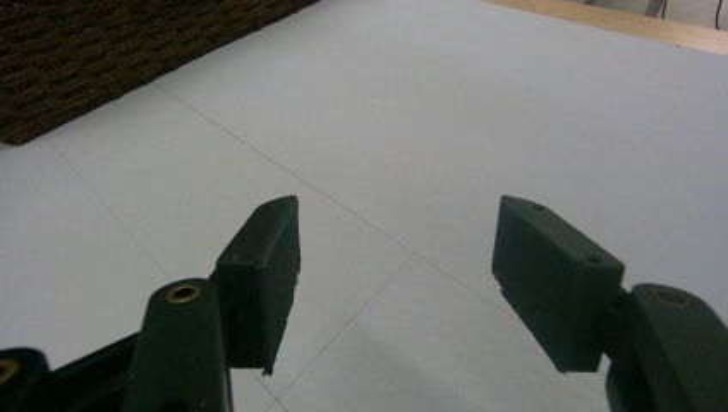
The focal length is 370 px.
### What is the distance between the camera and point (598, 86)? No need to be exact.
About 11in from the camera.

### Estimate, in the real 3D scene, the distance from point (486, 21) to point (598, 86). No need to be exact.
It comes to 5in.

### Taking depth into account, what's the distance between point (697, 162) and point (217, 302)? No need to be exact.
My estimate is 11in.

### From point (100, 253), how far is point (280, 376)? No need to be exact.
I'd say 5in.

### From the camera, how far is point (486, 21)? No need to be exact.
14in or so.

### Roughly how much farther back than point (217, 302) is point (280, 376)? No need to be exact.
By about 4in.

